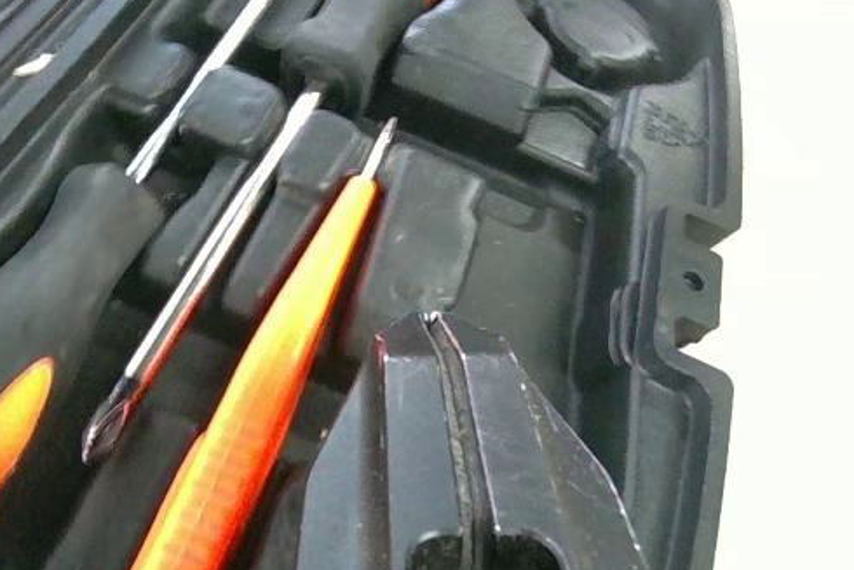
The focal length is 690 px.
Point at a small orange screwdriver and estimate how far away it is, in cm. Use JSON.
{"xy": [244, 483], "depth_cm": 10.4}
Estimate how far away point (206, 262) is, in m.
0.125
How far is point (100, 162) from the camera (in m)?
0.137
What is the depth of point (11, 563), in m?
0.102
